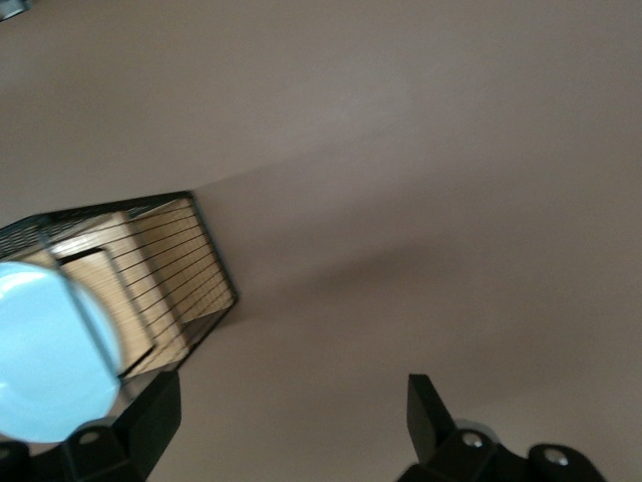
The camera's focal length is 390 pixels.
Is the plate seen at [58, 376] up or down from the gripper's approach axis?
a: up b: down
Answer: b
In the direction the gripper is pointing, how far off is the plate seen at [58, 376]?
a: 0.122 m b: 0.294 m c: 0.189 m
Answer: c
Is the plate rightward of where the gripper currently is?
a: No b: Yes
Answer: a
